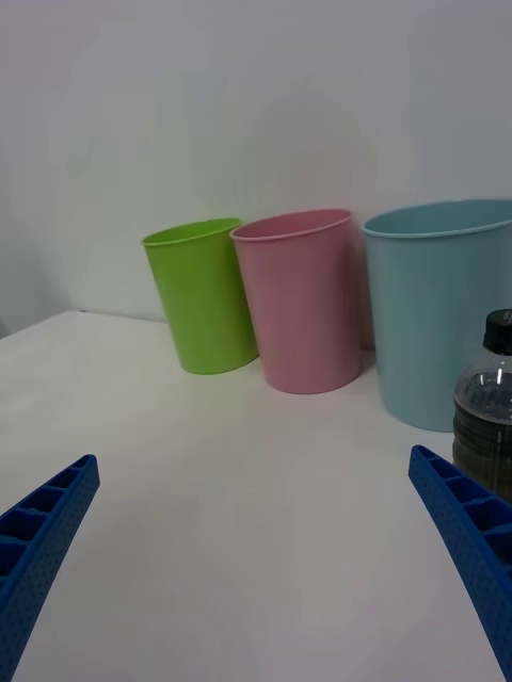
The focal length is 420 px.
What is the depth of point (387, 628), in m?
0.289
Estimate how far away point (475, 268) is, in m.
0.375
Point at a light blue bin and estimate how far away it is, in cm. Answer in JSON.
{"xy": [432, 288], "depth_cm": 39.4}
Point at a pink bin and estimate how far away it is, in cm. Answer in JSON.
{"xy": [299, 285], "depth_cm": 51.1}
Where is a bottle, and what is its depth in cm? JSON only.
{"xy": [482, 424], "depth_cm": 29.4}
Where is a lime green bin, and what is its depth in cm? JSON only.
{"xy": [197, 280], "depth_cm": 61.7}
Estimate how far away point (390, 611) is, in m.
0.299
